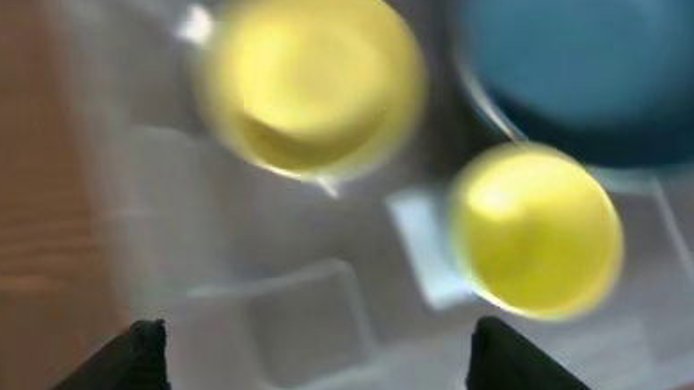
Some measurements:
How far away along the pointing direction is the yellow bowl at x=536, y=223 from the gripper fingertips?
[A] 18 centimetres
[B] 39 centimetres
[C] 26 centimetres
[A] 18 centimetres
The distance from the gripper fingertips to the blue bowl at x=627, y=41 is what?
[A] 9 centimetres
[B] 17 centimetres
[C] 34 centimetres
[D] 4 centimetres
[C] 34 centimetres
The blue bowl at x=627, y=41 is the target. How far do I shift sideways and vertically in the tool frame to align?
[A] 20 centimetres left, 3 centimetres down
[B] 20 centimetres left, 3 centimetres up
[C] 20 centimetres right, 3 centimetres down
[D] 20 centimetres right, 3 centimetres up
[C] 20 centimetres right, 3 centimetres down
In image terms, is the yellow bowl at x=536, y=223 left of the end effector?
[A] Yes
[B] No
[B] No
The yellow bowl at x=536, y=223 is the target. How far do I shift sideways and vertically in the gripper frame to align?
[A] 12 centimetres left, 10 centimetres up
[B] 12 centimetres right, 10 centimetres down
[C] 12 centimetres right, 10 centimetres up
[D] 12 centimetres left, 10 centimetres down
[B] 12 centimetres right, 10 centimetres down
